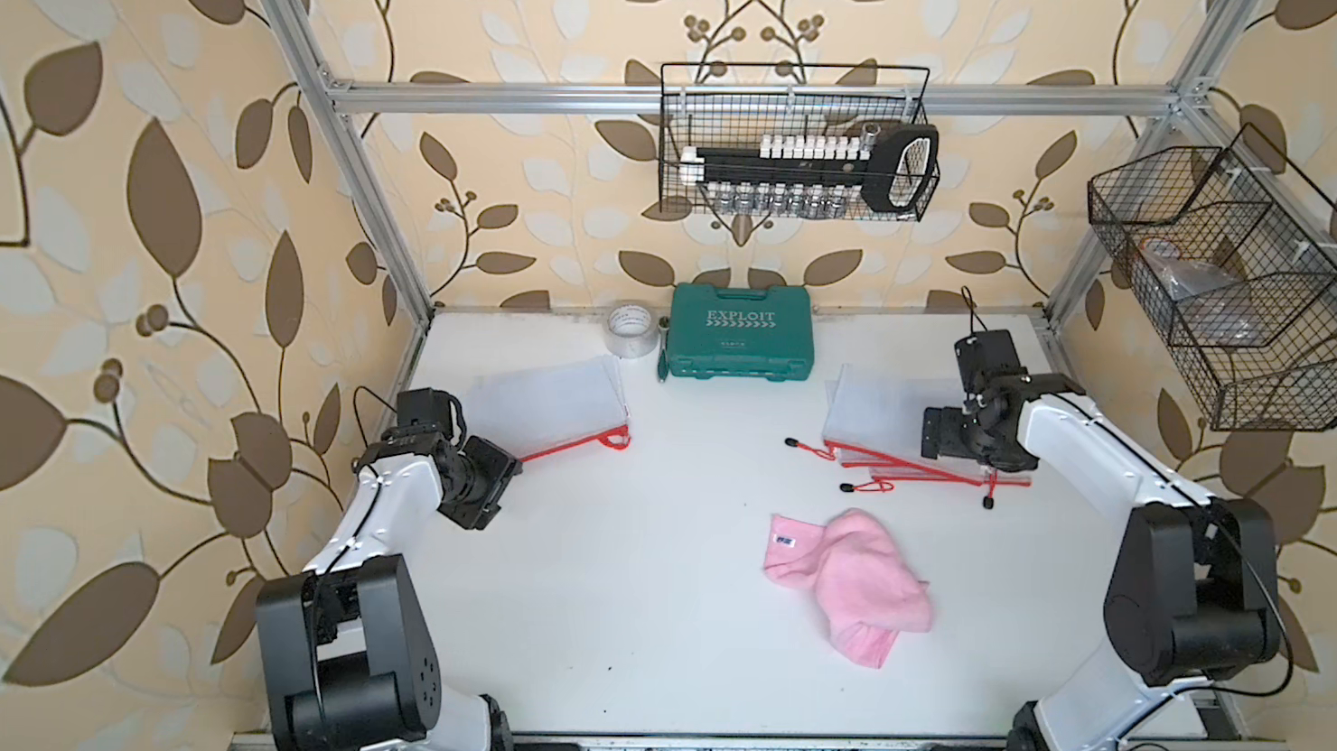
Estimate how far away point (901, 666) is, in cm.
85.0
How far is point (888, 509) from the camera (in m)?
0.980
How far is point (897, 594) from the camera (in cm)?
85.4
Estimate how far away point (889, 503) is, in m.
0.990
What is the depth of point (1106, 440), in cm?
56.9
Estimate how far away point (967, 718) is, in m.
0.816
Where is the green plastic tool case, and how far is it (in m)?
(764, 333), 1.149 m
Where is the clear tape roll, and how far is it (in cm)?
(631, 330), 119.2 cm
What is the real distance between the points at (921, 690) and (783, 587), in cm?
20.8
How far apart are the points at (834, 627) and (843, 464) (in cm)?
27.1
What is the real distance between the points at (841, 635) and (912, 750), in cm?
15.0
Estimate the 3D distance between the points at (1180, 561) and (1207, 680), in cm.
12.0
